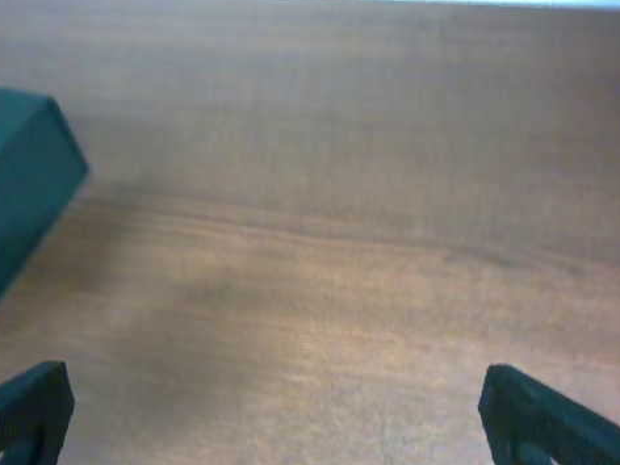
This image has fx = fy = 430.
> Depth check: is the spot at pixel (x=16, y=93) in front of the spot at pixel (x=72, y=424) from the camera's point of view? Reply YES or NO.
NO.
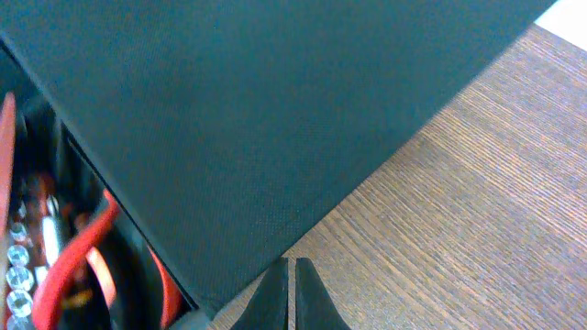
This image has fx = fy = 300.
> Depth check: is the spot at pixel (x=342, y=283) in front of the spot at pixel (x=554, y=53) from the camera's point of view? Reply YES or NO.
YES.
